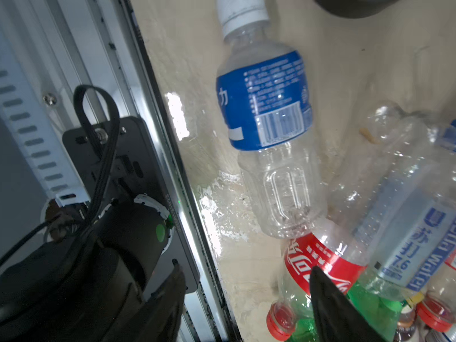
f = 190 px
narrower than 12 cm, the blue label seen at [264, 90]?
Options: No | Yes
Yes
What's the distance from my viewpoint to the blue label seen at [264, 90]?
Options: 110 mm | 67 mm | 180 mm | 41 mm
110 mm
